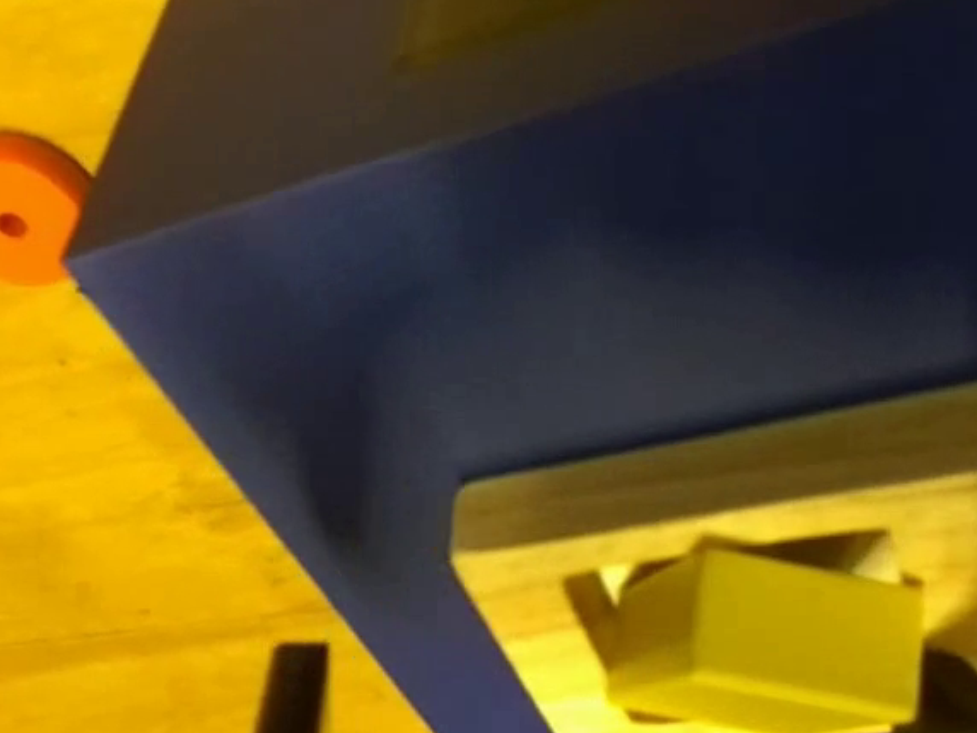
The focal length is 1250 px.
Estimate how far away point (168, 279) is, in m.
0.145
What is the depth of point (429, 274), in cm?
13.9
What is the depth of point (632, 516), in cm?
14.9
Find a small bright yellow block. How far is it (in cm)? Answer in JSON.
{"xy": [766, 646], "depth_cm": 14.4}
